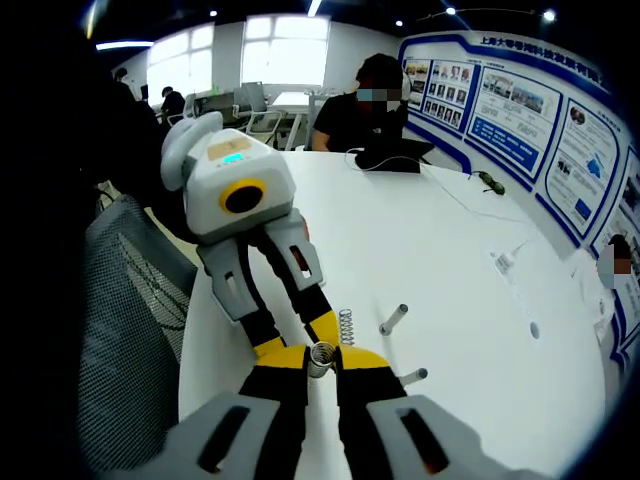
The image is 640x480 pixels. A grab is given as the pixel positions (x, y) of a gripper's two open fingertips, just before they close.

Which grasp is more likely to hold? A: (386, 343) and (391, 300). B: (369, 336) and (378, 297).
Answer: A

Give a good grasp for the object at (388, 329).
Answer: [[391, 337], [393, 306]]

